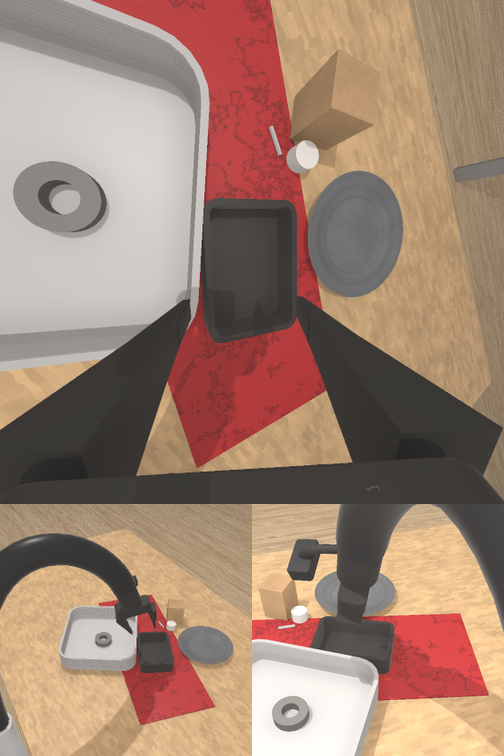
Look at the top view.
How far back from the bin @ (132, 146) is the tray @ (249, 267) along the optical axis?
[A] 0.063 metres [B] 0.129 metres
[A] 0.063 metres

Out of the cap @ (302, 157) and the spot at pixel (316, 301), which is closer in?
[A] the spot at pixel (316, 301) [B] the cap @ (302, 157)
[B] the cap @ (302, 157)

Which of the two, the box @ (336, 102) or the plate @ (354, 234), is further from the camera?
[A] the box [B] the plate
[B] the plate

